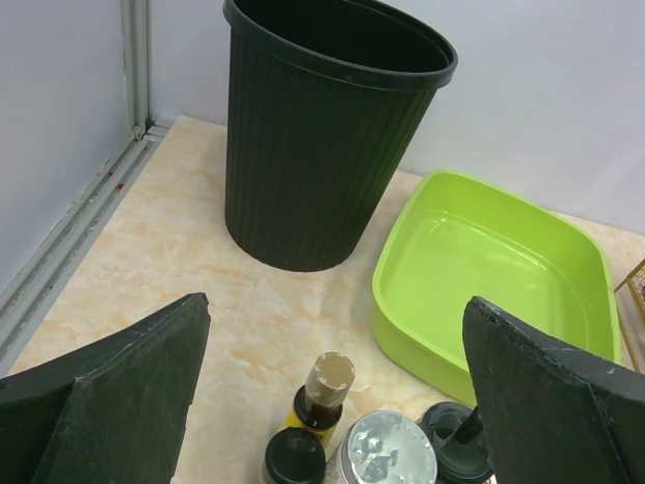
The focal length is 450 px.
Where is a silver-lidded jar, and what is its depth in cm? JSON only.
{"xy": [383, 462], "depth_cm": 26.1}
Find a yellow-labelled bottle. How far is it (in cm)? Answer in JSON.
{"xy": [316, 407], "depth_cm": 30.4}
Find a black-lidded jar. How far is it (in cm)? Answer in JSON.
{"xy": [295, 461], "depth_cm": 29.1}
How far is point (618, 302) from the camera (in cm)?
67.9
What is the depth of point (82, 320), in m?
0.438
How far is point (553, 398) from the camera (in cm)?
8.6
